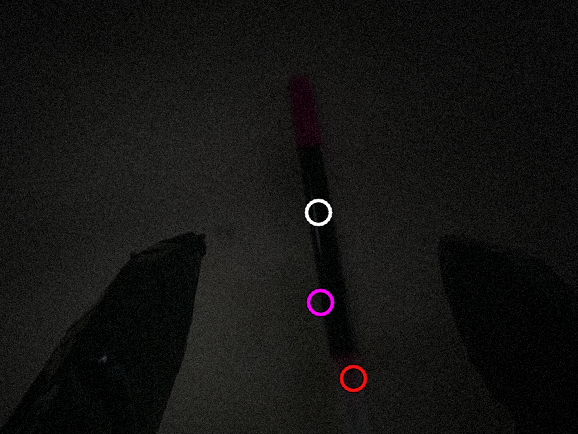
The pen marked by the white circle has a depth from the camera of 14 cm.
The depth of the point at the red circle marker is 13 cm.
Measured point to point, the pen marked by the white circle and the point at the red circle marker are 6 cm apart.
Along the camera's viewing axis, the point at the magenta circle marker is 14 cm out.
